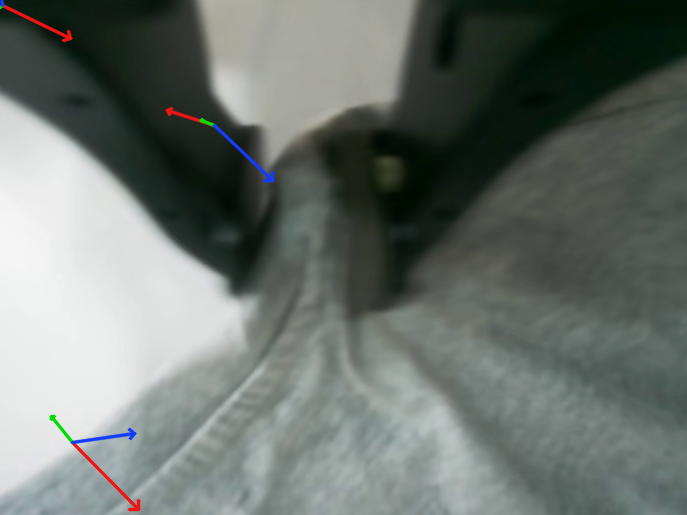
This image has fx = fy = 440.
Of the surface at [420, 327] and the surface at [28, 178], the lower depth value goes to the surface at [420, 327].
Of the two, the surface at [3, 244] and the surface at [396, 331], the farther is the surface at [3, 244].
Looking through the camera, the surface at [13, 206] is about 5 in away.
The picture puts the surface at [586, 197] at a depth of 5 in.
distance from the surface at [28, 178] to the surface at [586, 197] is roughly 7 in
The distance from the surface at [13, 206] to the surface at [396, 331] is 5 in.
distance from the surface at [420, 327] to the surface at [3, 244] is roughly 5 in
